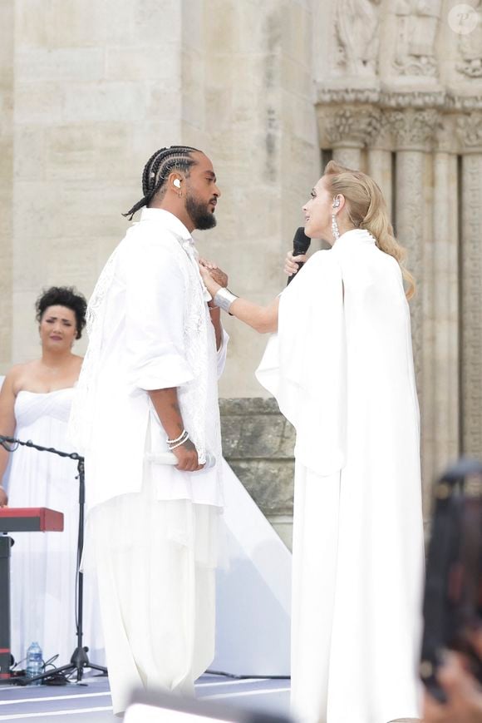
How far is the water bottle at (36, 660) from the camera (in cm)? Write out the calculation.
Edge pixels: (32, 642), (32, 679)
Actual size ~ 15.5 cm
Size in pixels = 679 - 642 = 37 px
Focal length ~ 2790 px
Depth = focal length * actual size / size in pixels = 2790 * 15.5 / 37 = 1168.8 cm
